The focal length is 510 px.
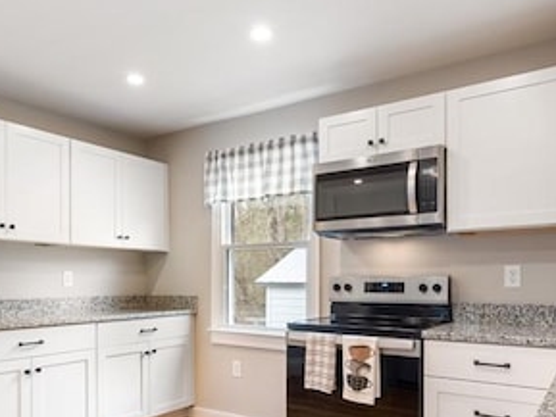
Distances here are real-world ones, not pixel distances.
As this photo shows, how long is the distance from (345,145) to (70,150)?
6.14 ft

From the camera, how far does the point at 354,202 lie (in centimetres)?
297

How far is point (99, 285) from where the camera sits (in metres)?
3.98

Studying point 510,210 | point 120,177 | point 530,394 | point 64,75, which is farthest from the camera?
point 120,177

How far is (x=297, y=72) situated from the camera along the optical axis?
3.27 meters

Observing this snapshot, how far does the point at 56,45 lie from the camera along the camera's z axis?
2824mm

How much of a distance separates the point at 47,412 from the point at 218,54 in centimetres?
232

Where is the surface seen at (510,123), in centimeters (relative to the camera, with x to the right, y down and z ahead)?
(114, -39, 267)

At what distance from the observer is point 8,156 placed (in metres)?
3.16

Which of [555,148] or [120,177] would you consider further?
[120,177]

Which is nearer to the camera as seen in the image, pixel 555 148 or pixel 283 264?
pixel 555 148

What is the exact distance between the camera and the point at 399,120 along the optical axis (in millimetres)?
2989

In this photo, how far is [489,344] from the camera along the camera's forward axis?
232cm

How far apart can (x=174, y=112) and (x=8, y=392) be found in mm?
2264

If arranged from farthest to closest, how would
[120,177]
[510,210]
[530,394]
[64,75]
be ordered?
[120,177] → [64,75] → [510,210] → [530,394]

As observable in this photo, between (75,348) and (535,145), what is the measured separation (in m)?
2.83

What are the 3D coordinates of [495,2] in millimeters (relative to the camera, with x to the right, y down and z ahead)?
(980, -910, 2552)

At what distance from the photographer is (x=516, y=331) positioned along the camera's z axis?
2.50 meters

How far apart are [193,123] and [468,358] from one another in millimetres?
2799

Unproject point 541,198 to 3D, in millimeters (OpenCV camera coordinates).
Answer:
(1254, -24, 2553)

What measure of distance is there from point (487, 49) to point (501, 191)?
0.85 meters

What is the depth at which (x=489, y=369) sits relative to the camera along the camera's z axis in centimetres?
230

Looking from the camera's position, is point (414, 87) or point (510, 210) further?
point (414, 87)
